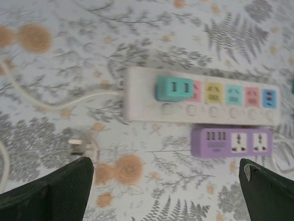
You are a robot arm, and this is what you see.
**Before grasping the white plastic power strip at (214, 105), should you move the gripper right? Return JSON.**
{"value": true}

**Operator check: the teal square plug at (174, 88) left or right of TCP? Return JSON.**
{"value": "right"}

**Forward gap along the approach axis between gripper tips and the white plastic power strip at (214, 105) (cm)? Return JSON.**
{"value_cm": 20.7}

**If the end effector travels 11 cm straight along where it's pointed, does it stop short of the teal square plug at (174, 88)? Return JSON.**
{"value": true}

